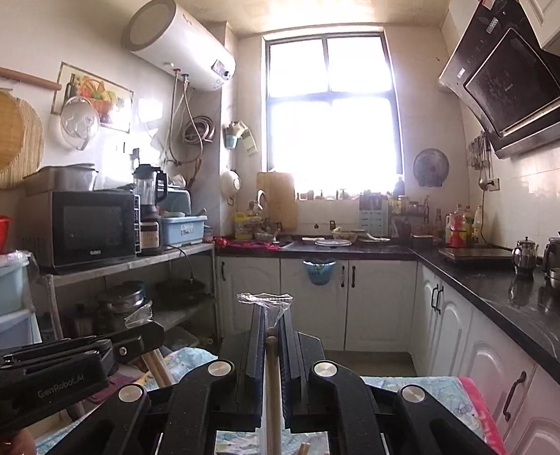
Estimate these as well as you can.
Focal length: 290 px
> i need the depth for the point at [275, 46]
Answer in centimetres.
237.5
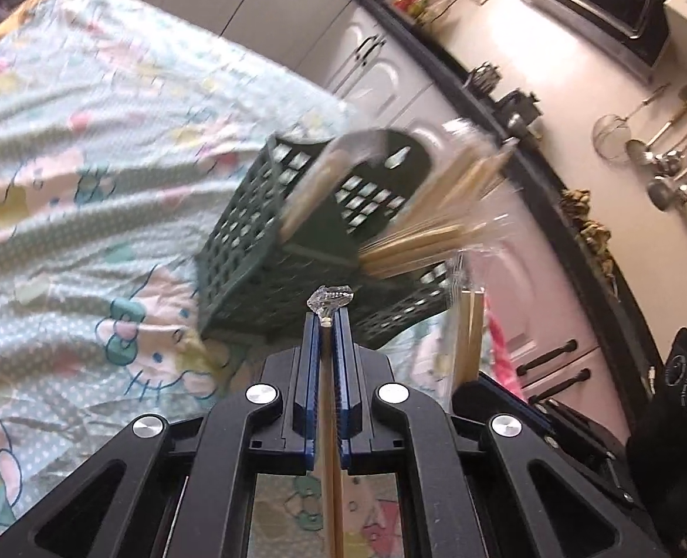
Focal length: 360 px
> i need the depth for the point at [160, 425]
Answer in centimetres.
6.5
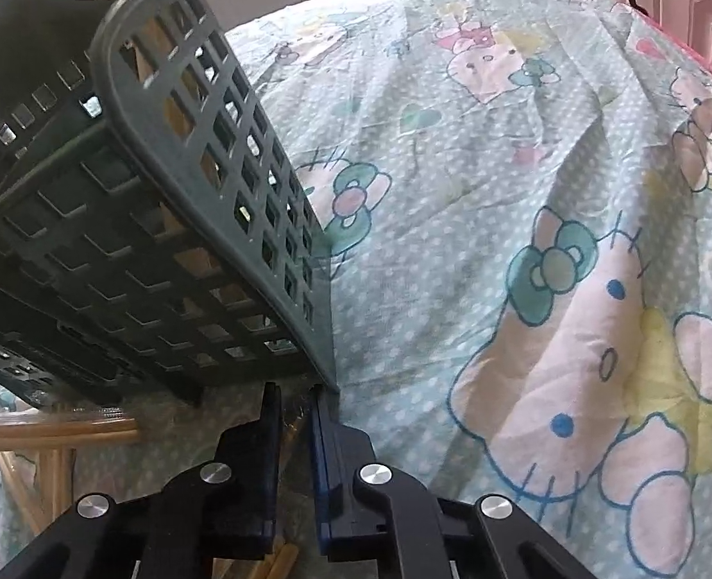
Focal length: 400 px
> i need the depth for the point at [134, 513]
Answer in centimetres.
6.2
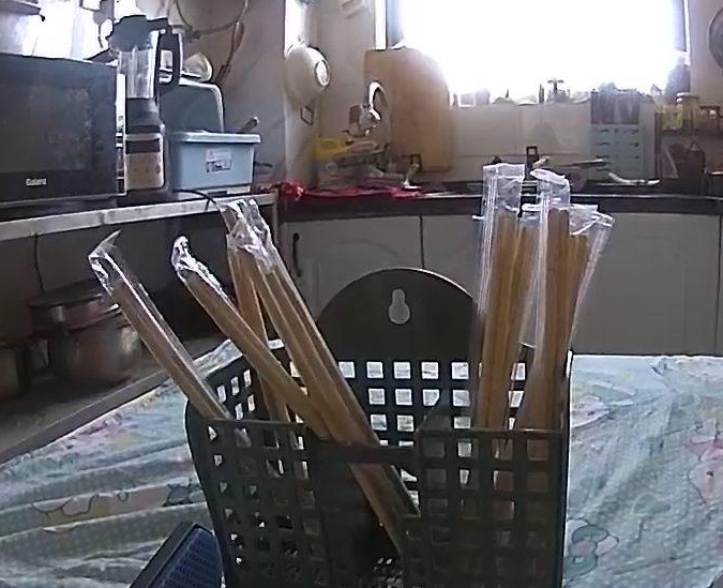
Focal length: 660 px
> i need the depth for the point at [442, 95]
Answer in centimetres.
223.8
